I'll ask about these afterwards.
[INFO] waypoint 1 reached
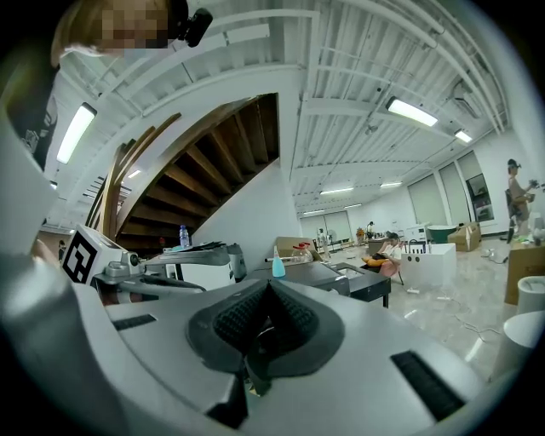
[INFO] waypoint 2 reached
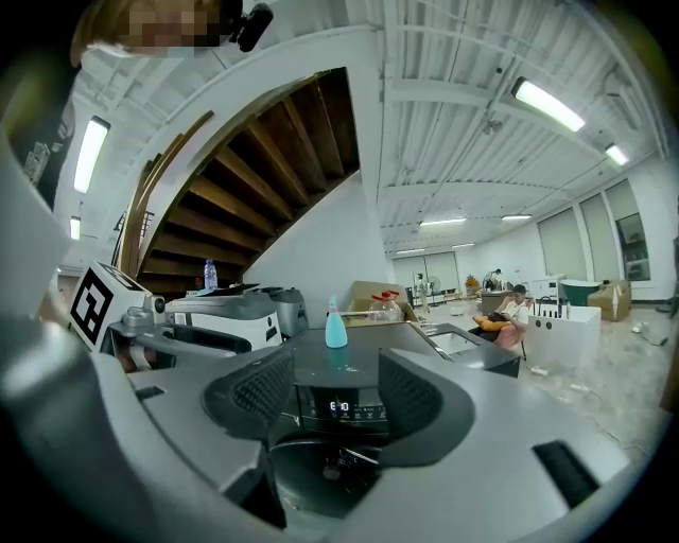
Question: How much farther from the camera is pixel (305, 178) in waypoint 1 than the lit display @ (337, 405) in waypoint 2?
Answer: 3.17 m

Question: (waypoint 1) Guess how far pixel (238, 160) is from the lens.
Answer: approximately 1.76 m

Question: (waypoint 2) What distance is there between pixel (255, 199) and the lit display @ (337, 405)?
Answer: approximately 1.63 m

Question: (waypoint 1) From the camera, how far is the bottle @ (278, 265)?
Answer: approximately 0.81 m

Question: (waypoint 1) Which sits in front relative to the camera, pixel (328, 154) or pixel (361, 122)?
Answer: pixel (361, 122)

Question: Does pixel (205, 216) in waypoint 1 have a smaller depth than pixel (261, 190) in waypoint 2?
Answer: no

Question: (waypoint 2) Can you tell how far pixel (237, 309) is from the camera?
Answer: approximately 0.66 m

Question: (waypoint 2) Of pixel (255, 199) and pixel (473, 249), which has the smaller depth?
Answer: pixel (255, 199)

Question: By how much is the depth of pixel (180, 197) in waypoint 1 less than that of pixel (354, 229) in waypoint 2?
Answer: 0.52 m

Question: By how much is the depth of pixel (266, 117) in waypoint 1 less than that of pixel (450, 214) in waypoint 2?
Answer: 2.13 m

